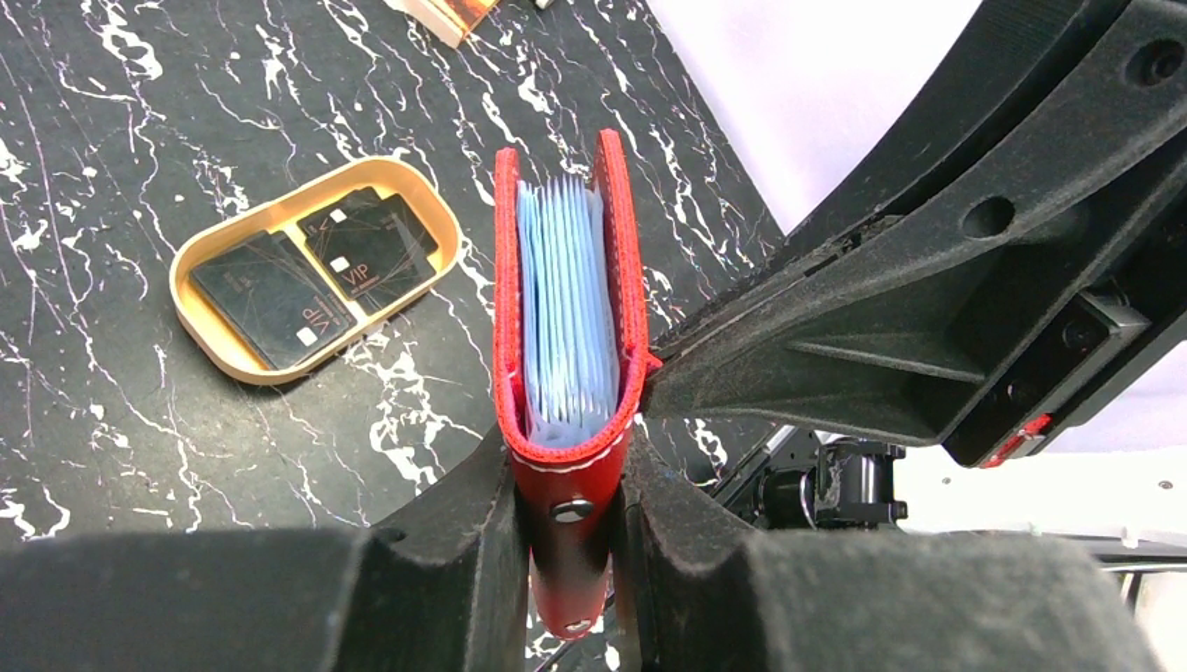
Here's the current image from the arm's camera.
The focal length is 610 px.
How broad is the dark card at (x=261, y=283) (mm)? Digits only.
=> 84
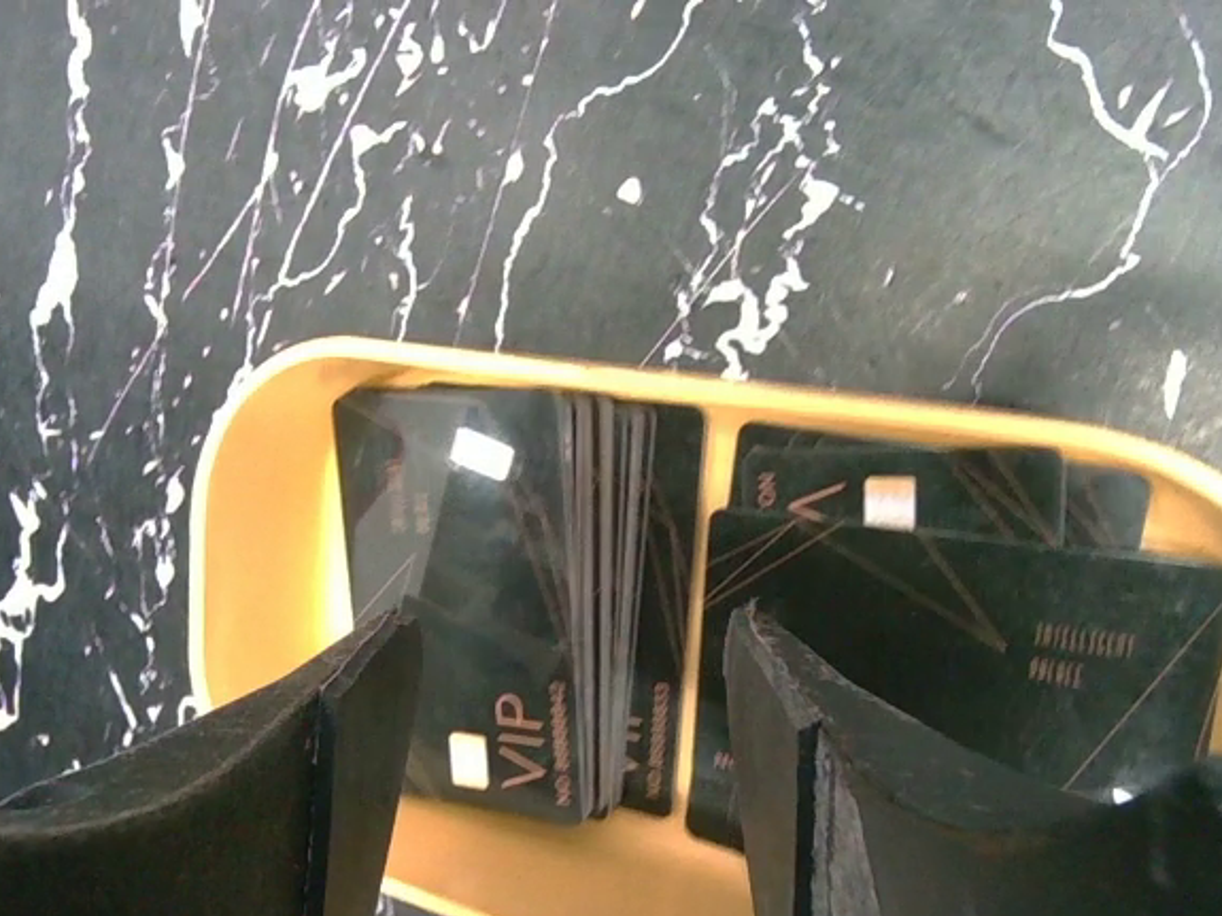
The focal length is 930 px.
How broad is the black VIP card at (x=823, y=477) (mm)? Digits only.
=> 14
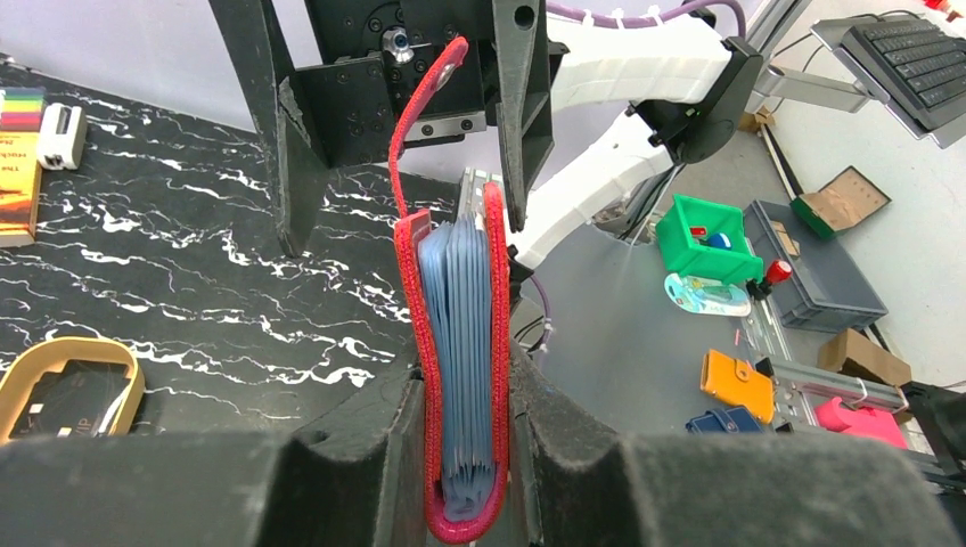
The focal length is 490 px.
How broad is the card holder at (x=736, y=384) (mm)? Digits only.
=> 113
